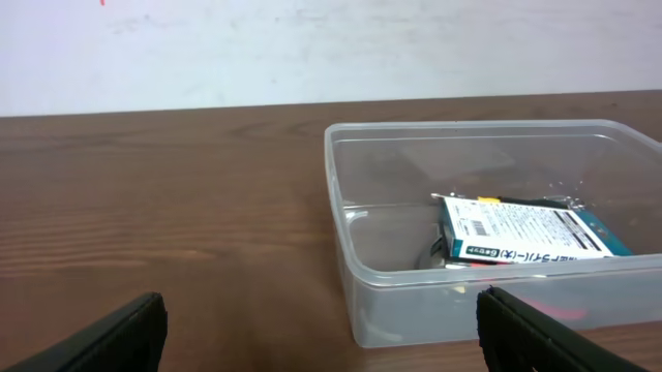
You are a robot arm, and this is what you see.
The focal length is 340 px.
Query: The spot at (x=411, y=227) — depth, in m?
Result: 0.352m
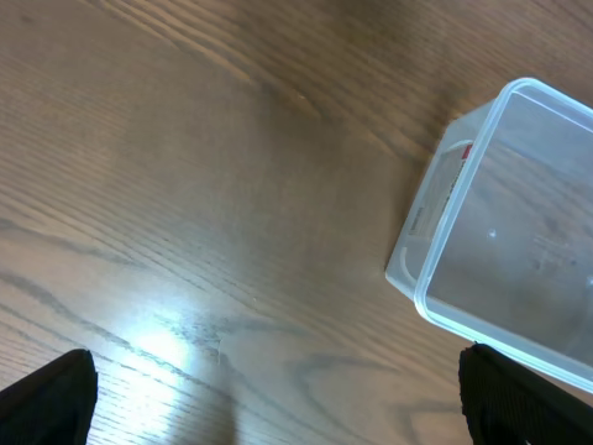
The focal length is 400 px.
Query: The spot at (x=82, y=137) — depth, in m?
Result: 0.327m
